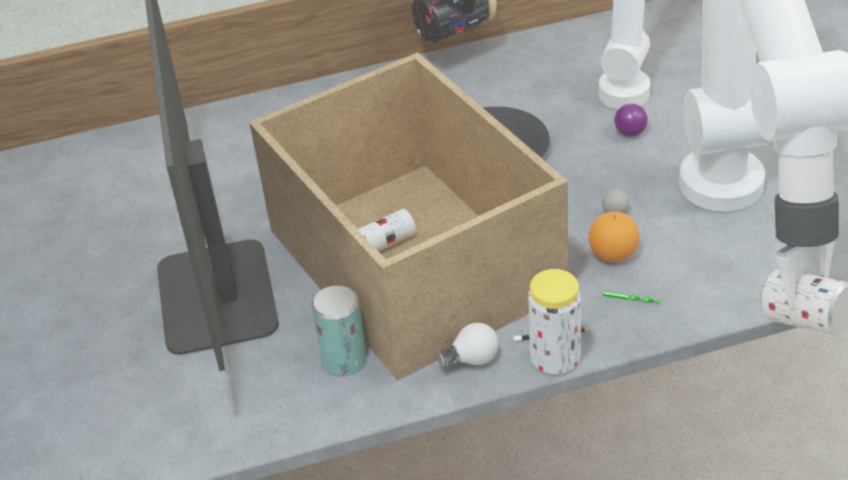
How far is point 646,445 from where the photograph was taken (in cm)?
294.2

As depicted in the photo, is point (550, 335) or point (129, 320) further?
point (129, 320)

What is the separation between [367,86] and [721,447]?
1.29 m

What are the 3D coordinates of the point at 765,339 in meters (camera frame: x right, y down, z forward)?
(0.796, 0.232, 3.148)

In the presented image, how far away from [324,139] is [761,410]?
4.469 feet

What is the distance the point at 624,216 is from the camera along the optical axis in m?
2.04

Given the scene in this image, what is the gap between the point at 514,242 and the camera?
1892mm

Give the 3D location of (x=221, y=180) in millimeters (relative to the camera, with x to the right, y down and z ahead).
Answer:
(-344, -101, 2293)

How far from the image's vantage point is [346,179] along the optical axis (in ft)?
7.21

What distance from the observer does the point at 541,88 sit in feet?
7.94

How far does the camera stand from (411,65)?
2136mm

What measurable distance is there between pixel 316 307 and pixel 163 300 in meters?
0.32

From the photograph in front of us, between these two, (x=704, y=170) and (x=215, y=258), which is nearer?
(x=215, y=258)

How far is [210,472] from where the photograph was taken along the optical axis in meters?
1.82

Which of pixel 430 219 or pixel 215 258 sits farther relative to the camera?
pixel 430 219

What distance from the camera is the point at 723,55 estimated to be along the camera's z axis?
2.00m

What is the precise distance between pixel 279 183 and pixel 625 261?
0.54 meters
